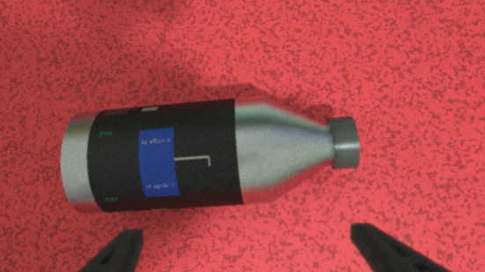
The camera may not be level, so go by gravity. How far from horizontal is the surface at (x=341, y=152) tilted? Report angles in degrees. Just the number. 34
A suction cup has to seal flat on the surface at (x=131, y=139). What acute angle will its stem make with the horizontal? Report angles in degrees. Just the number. 83
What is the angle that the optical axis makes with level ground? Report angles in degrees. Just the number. 75
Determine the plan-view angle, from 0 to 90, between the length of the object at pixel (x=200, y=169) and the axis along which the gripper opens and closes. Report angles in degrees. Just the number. 1
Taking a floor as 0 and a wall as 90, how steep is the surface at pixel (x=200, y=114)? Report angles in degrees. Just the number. 30
